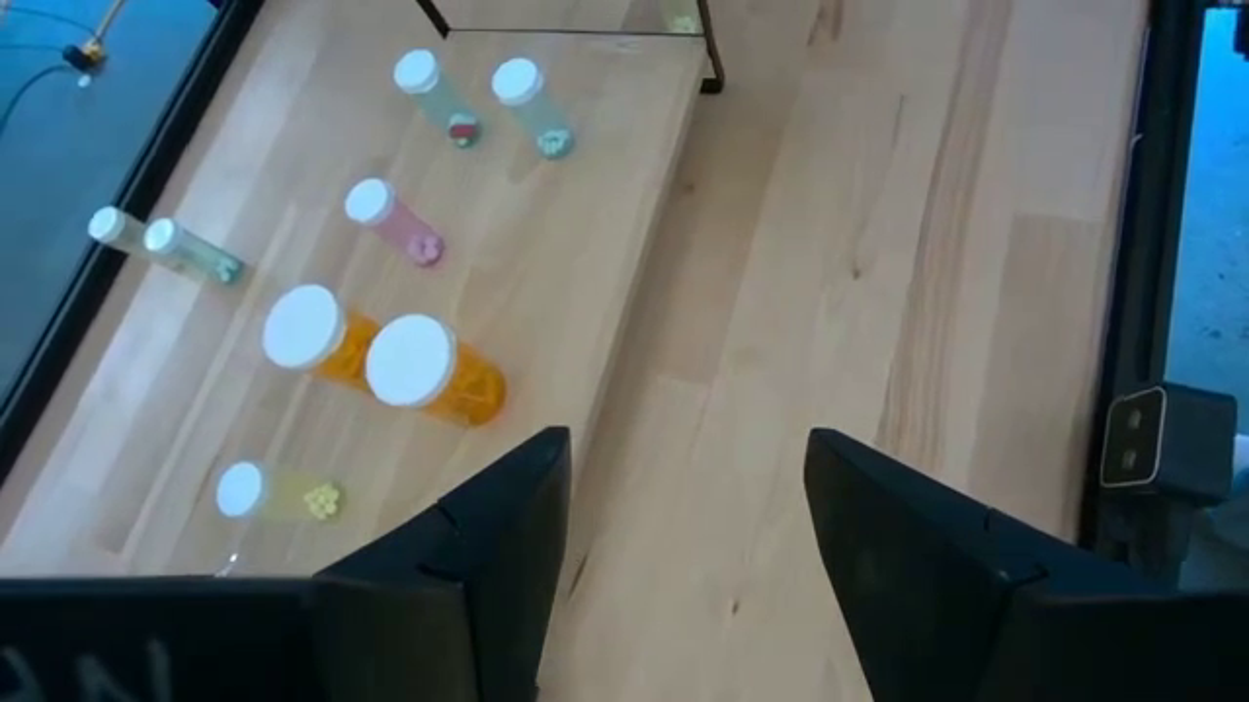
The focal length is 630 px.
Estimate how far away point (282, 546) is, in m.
0.360
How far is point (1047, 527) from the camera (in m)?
0.307
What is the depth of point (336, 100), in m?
0.534
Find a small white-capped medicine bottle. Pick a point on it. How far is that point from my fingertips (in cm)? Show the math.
Where the fingertips would meet: at (688, 467), depth ≈ 11.0 cm
Small white-capped medicine bottle: at (518, 84), depth ≈ 33.7 cm
Forward = object depth - fingertip depth = 33.7 - 11.0 = 22.7 cm
Right of the fingertips ≈ -7.0 cm
Down from the fingertips ≈ -16.5 cm
Total distance = √(forward² + right² + down²) = √(22.7² + (-7.0)² + (-16.5)²) = 28.9 cm
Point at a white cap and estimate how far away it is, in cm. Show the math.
Location: (410, 367)
Edge pixels: (405, 404), (416, 315)
Span in pixels = √((416 - 405)² + (404 - 315)²) = 90 px
Physical span ≈ 4.3 cm
Distance = focal length · physical span / span in pixels = 630 · 4.3 / 90 = 30.1 cm
